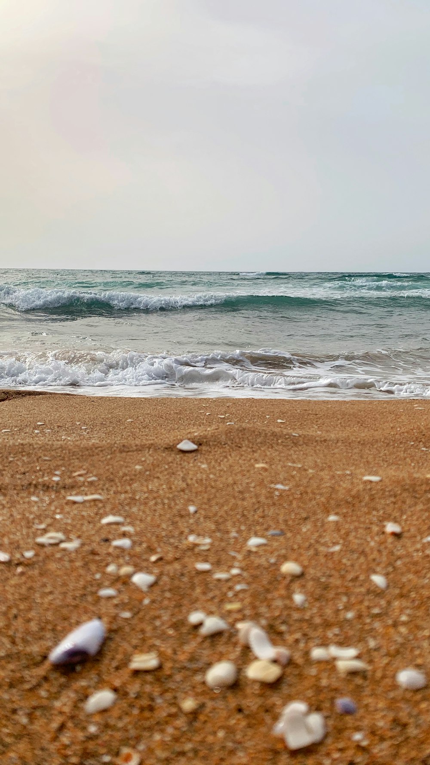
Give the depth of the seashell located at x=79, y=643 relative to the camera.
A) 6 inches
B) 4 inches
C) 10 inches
C)
